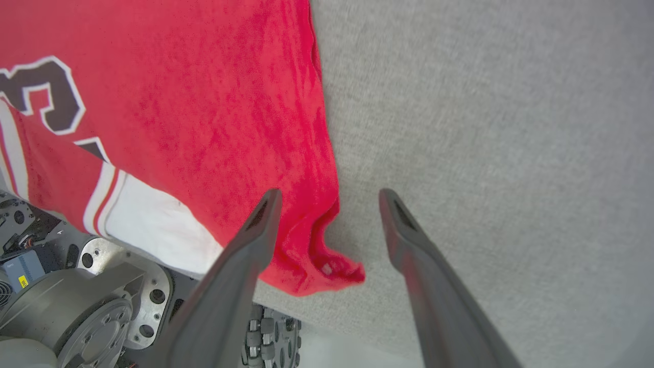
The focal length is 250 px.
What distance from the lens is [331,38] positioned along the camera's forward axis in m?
0.15

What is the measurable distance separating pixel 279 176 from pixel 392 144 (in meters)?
0.07

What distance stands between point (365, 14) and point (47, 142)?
0.24m

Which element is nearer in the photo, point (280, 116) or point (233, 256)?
point (233, 256)

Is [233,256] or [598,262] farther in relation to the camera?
[598,262]

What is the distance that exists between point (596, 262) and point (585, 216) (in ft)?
0.11

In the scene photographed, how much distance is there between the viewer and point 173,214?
0.579ft

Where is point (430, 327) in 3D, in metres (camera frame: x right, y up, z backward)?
(0.028, -0.038, -0.064)

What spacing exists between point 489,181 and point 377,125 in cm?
7.8

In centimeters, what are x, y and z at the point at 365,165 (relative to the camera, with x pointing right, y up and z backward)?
(2.5, 1.0, -15.7)

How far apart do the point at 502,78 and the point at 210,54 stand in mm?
173

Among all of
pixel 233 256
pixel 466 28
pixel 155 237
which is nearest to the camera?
pixel 233 256

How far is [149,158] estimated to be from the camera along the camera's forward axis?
158mm

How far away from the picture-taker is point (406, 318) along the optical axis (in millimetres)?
171

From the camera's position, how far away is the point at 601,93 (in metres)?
0.14

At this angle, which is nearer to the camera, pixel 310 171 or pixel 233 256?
pixel 233 256

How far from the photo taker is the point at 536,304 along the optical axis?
16.1cm

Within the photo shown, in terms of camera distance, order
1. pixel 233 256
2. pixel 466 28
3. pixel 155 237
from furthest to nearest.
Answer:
pixel 155 237 → pixel 466 28 → pixel 233 256

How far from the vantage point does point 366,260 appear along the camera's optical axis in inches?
6.66

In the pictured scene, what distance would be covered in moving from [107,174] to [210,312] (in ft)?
0.58

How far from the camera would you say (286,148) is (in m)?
0.15

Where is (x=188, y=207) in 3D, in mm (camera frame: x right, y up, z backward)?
(-92, -18, -167)

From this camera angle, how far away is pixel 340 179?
161mm
